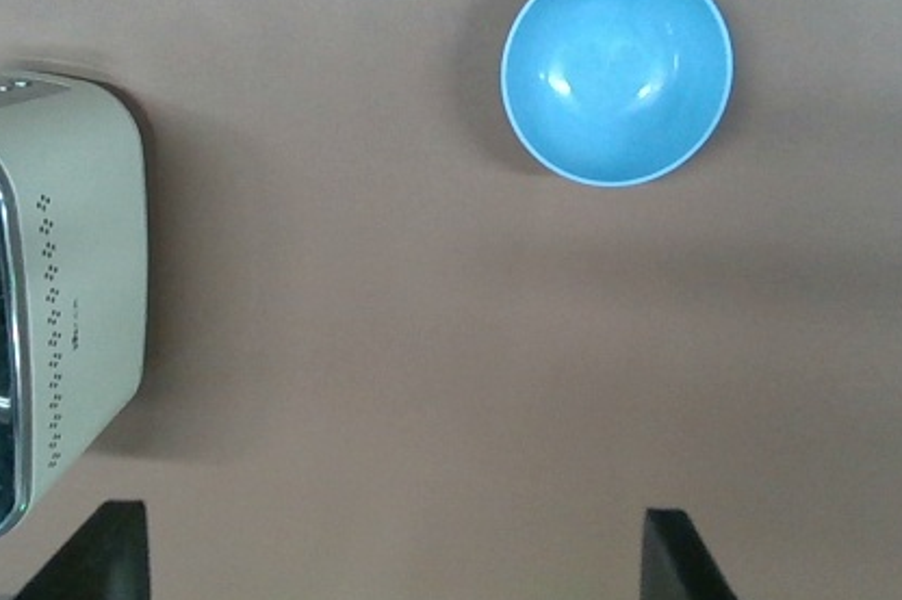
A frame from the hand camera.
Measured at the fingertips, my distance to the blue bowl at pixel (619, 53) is 42.1 cm.
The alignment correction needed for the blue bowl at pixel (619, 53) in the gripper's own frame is 11.6 cm right and 14.5 cm up.
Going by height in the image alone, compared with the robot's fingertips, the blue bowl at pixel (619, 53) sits higher.
